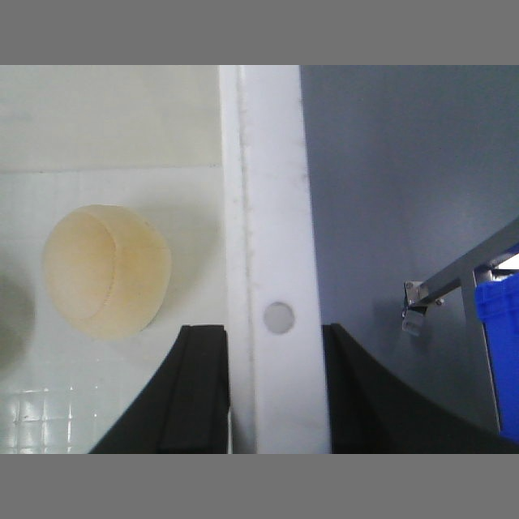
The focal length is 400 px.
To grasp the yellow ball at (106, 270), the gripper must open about 8.8 centimeters.
